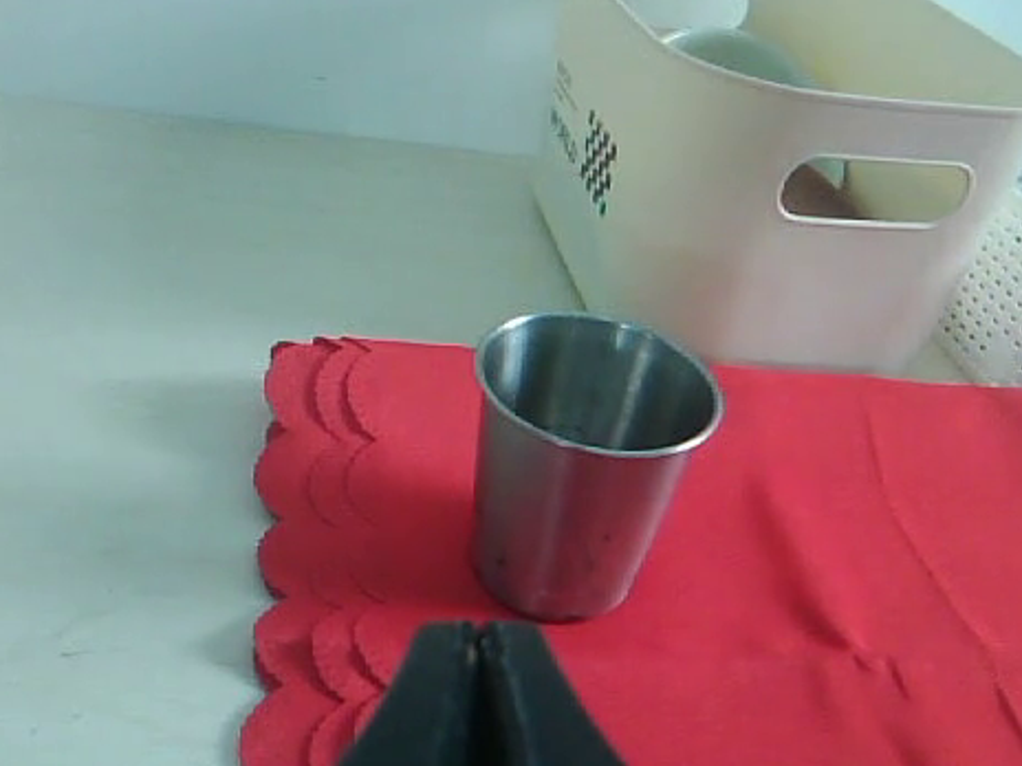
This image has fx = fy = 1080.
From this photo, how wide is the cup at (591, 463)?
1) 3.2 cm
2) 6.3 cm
2
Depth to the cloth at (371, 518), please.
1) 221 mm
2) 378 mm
2
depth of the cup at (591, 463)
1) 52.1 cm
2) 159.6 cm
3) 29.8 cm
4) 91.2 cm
3
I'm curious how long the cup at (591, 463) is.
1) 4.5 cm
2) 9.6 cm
2
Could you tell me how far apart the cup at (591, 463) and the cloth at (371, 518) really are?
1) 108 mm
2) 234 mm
1
